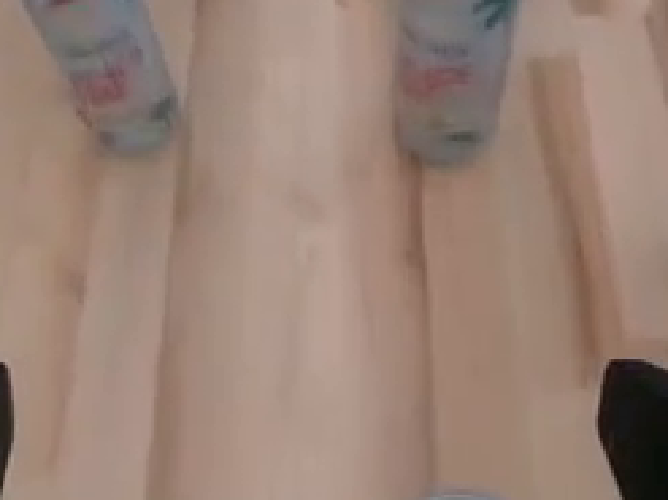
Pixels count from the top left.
Can you tell me which is farther away, point [304, 471] or point [534, 139]?
point [534, 139]
Now find how far point [331, 425] is from point [526, 109]. (in centimetres)
21.4 centimeters
Let me know whether point [526, 109] is farther from the camera than 100 centimeters.
no
